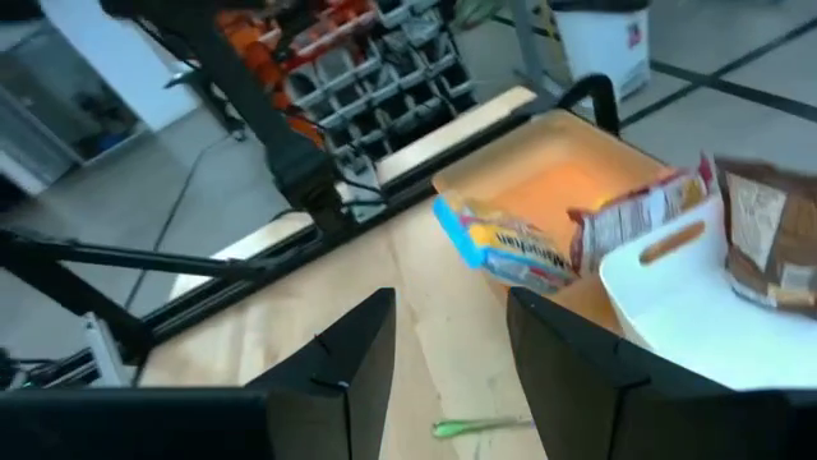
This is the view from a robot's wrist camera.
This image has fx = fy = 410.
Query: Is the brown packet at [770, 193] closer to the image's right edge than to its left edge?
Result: Yes
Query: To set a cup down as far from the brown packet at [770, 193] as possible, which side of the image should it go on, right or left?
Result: Left
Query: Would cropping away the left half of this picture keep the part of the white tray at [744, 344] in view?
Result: Yes
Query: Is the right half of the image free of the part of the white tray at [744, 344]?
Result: No
